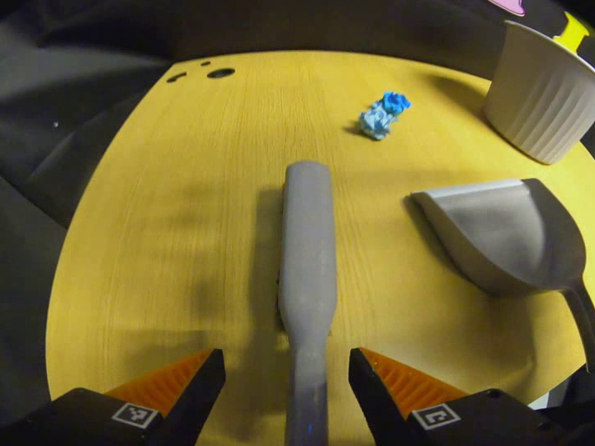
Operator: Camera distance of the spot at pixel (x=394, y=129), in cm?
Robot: Depth: 31.1 cm.
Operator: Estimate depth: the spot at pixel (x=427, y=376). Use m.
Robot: 0.091 m, roughly.
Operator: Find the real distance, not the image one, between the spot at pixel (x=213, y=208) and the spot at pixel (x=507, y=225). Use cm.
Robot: Looks like 30.7 cm.
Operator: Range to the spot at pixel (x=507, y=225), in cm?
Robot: 22.1 cm from the camera.
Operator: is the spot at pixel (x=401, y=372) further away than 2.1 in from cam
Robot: Yes.
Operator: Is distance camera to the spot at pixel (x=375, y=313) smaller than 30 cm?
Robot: Yes.
